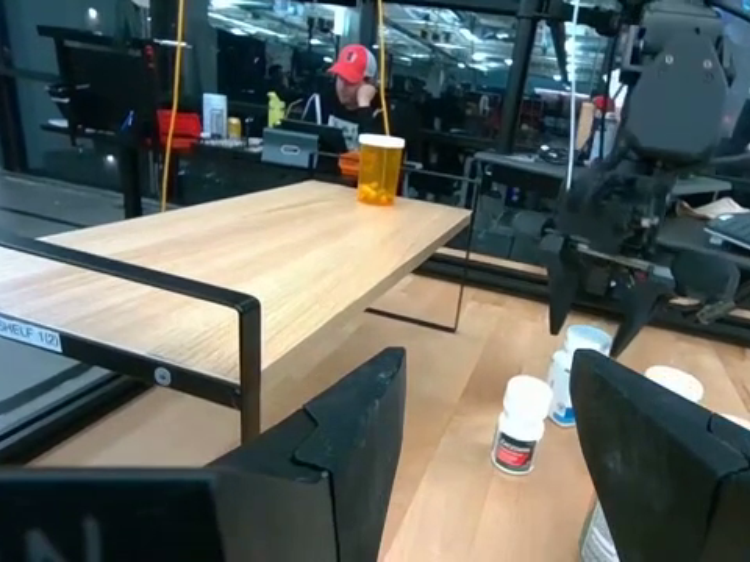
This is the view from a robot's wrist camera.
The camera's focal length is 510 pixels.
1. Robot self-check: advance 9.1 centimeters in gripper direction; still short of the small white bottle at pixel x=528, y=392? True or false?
true
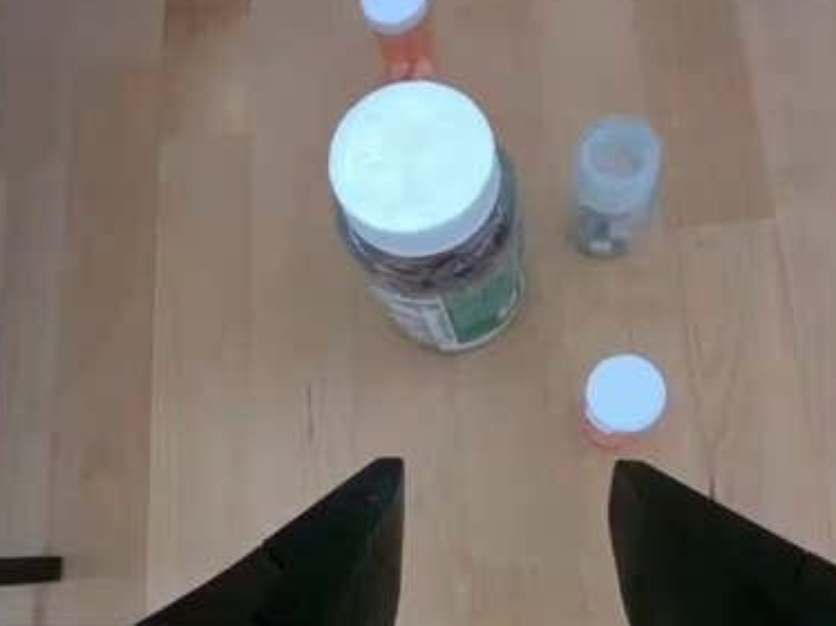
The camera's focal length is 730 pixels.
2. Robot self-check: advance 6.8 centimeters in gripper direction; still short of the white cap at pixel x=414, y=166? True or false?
true
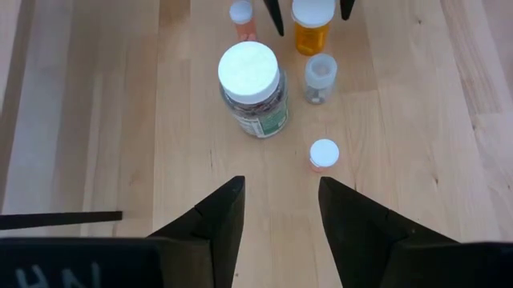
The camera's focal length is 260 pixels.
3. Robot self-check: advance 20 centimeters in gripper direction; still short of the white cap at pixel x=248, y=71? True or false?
false
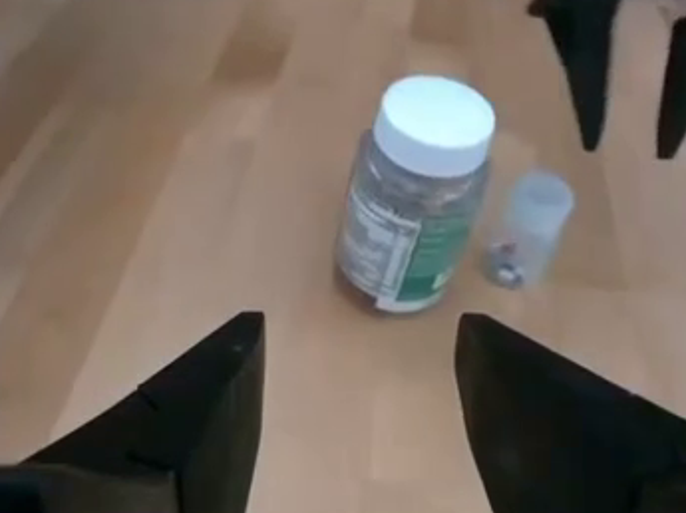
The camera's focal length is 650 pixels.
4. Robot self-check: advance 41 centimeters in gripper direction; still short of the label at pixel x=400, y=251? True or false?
false
